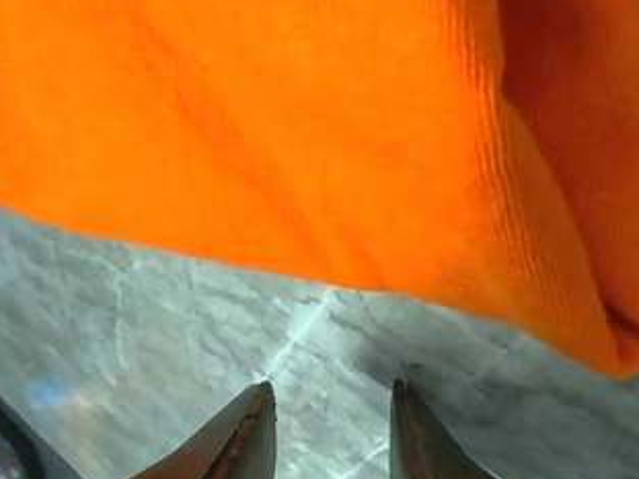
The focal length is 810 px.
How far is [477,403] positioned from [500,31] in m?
0.069

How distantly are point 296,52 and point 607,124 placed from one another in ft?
0.112

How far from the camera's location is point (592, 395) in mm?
112

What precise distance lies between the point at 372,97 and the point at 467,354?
2.20 inches

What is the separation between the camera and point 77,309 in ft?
0.842

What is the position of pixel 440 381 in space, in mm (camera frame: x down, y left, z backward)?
(24, -21, -136)

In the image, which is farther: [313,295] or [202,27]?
[313,295]

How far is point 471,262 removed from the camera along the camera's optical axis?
8.9 centimetres

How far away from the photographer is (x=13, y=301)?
12.02 inches

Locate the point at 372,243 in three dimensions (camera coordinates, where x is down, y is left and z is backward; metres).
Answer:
(0.001, -0.007, -0.104)

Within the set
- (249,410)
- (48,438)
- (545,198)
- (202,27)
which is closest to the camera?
(545,198)

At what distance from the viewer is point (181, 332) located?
205 millimetres

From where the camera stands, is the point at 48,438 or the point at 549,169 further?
the point at 48,438

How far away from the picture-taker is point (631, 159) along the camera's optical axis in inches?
3.26

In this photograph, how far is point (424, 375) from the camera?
0.456 ft

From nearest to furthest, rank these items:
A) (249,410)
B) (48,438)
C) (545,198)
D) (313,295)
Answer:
(545,198) → (249,410) → (313,295) → (48,438)

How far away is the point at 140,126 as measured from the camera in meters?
0.131

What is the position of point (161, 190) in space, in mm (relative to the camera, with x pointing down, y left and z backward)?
(-8, 26, -138)

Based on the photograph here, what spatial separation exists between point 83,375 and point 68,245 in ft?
0.257

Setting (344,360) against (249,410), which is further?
(344,360)

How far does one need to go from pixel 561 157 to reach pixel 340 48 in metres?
0.026

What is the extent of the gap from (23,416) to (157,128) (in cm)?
32.7

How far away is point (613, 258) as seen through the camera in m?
0.088
